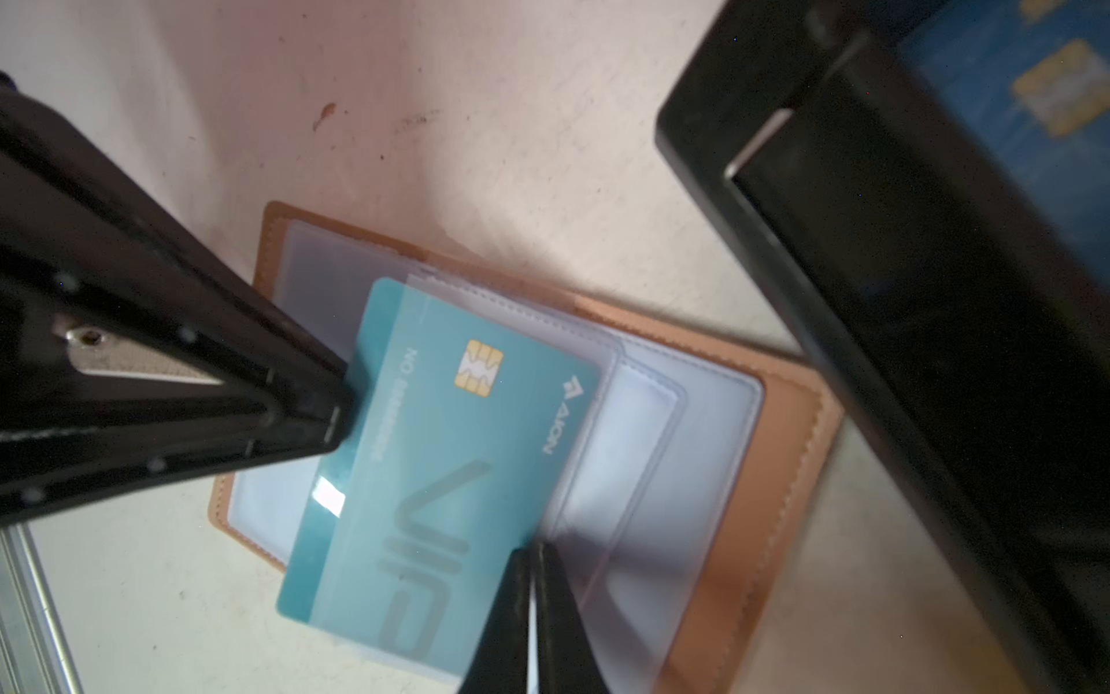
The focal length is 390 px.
More than 0.9 inches wide: is that true of the teal credit card?
yep
Find the real distance, not the image one, between the teal credit card at column 433, row 487 and the tan card holder at column 799, row 415. (Unit: inches)
Just about 3.2 inches.
What is the length of the teal credit card at its widest or tallest, whichever is longer? (Unit: inches)
Roughly 3.2 inches.
What is the depth value of the teal credit card? (Unit: inches)
I'd say 3.6 inches.
